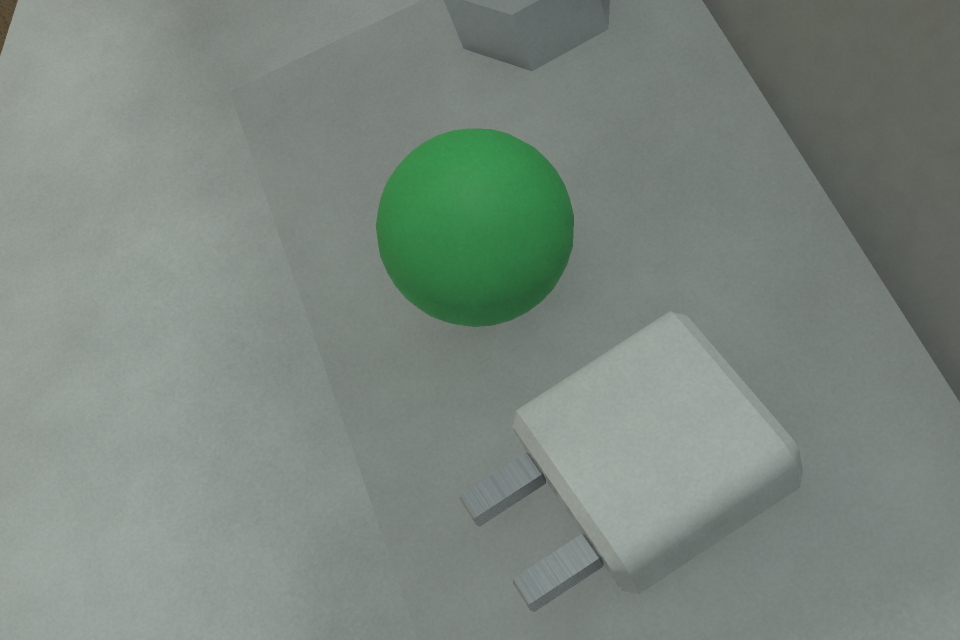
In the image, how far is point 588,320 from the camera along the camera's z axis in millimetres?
304

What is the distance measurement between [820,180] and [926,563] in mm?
91

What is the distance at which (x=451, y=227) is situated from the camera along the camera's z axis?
0.278 m

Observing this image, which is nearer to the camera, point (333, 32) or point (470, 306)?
point (470, 306)

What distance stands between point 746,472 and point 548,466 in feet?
0.125

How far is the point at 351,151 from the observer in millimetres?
352

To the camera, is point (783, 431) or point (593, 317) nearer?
point (783, 431)

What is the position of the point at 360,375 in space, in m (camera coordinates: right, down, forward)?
(-0.027, 0.013, 0.313)

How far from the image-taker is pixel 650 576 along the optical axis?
0.852 feet

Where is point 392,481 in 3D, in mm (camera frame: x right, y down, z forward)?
(-19, 35, 296)

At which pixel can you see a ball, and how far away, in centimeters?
(475,227), 27.8 centimeters

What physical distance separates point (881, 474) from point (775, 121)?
3.67 inches

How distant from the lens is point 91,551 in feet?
1.011

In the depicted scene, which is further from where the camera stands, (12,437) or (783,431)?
(12,437)

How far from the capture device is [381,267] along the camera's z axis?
32.8 centimetres

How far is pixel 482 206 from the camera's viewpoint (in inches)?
10.94

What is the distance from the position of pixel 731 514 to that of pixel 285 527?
3.84 inches

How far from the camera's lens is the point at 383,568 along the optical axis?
286 millimetres
